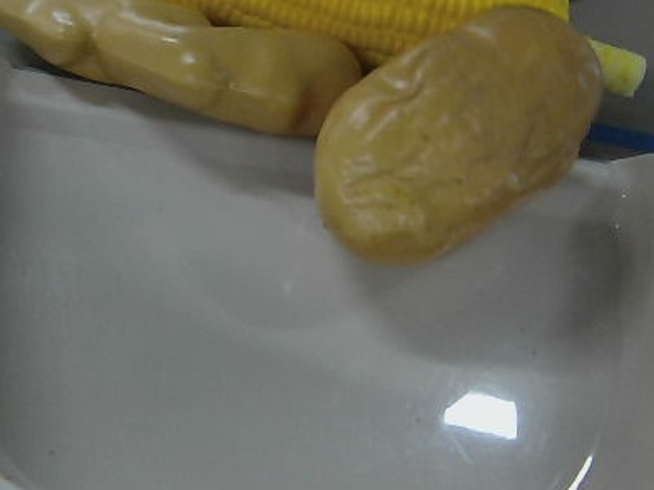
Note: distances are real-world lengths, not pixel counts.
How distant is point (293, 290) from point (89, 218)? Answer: 67 millimeters
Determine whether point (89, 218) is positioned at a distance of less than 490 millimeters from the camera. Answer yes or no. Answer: yes
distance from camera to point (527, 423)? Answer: 226 millimeters
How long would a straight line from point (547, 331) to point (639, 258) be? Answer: 45 millimeters
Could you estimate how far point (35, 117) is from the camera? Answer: 252 millimeters
